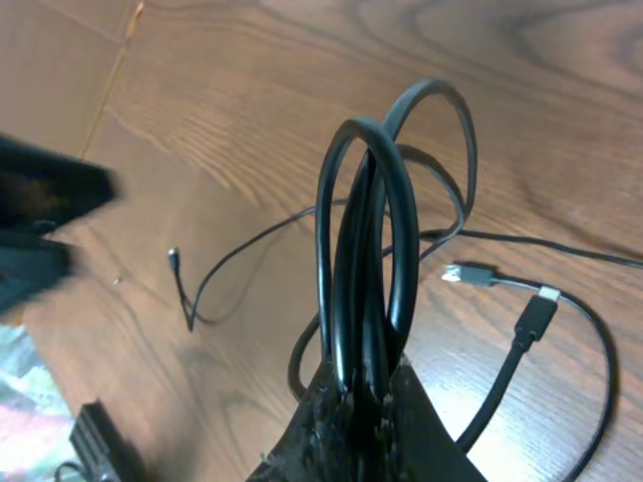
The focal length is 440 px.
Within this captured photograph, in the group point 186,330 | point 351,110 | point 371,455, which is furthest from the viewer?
point 186,330

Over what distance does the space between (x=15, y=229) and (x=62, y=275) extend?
6.6 cm

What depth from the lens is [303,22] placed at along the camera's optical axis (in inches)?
21.07

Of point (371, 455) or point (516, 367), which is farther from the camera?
point (516, 367)

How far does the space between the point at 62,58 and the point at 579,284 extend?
2.880ft

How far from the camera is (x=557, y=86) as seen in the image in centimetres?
33.2

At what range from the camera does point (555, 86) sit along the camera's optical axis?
1.096ft

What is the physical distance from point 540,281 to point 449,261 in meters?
0.07

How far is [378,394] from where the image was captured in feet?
0.24

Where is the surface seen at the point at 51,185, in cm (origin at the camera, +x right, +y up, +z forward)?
(-11.6, 2.4, 19.5)

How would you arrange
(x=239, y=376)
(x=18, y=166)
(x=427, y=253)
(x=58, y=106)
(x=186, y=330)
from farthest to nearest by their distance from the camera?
1. (x=58, y=106)
2. (x=186, y=330)
3. (x=239, y=376)
4. (x=427, y=253)
5. (x=18, y=166)

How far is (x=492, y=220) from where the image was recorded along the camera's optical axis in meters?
0.35

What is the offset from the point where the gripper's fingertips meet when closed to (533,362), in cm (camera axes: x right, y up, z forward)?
(15.1, -5.6, 21.7)

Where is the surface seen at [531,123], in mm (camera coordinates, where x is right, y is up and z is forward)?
(171, 96, 342)

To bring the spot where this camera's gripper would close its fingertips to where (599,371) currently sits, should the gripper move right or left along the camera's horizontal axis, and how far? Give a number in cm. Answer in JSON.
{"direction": "right", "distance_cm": 18.4}

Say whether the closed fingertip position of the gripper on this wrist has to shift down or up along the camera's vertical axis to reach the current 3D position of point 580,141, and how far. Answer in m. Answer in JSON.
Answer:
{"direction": "up", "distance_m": 0.110}

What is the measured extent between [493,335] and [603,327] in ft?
0.25

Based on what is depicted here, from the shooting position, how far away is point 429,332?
0.37 meters

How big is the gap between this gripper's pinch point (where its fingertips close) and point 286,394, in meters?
0.38

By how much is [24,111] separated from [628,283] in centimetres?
92.0

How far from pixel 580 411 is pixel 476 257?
0.13 meters

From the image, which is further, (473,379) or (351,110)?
(351,110)

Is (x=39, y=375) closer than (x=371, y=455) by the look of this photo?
No

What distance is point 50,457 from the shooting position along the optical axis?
3.640 ft

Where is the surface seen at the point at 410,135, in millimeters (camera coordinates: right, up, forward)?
(86, 101, 411)

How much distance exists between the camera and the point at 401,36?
438mm

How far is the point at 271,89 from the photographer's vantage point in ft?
1.80
